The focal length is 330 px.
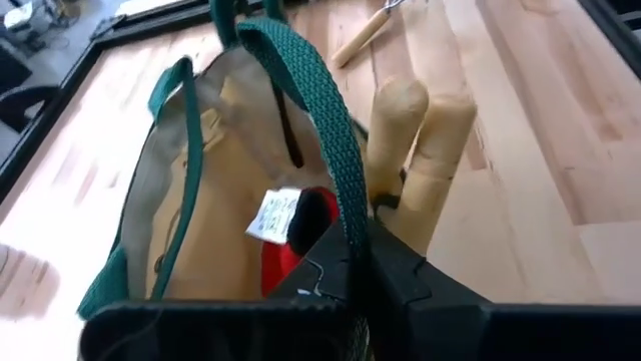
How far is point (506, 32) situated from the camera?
378 mm

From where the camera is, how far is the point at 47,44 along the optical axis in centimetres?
357.0

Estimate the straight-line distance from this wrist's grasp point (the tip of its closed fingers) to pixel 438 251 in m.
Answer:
0.17

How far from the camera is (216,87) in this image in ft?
0.68

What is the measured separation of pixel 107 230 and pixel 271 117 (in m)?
0.27

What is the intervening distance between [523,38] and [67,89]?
70.8cm

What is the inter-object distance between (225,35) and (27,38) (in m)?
5.26

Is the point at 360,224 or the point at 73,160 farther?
the point at 73,160

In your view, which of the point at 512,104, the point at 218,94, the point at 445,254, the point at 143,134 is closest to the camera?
the point at 218,94

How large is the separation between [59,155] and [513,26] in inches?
25.14

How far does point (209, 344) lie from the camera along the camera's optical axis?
0.04 m

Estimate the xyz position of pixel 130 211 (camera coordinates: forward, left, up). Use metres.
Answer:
(0.154, 0.092, -0.013)

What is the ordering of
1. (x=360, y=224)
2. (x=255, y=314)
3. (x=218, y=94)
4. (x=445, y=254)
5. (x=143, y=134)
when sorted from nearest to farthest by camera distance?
1. (x=255, y=314)
2. (x=360, y=224)
3. (x=218, y=94)
4. (x=445, y=254)
5. (x=143, y=134)

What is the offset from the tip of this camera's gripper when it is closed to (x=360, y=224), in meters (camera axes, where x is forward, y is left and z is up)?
(-0.023, 0.000, 0.008)

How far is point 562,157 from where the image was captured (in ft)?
0.90

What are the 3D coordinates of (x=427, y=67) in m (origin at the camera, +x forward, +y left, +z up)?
(0.378, -0.122, 0.135)

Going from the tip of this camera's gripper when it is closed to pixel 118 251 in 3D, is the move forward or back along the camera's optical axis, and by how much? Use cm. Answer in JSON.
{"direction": "forward", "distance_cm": 3.3}

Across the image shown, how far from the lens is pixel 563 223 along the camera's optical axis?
0.24 m

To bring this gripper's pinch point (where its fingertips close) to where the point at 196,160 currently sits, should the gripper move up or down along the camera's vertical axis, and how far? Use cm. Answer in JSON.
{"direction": "up", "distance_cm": 3.2}

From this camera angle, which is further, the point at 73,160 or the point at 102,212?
the point at 73,160

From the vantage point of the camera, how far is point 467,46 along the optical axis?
0.38m

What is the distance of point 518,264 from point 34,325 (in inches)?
17.36

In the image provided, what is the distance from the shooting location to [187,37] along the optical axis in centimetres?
58.9

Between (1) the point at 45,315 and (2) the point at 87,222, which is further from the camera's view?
(2) the point at 87,222

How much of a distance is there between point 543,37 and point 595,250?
0.25 metres

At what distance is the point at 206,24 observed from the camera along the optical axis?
23.63 inches

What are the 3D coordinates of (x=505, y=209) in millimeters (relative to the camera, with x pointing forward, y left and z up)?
(261, -148, -21)
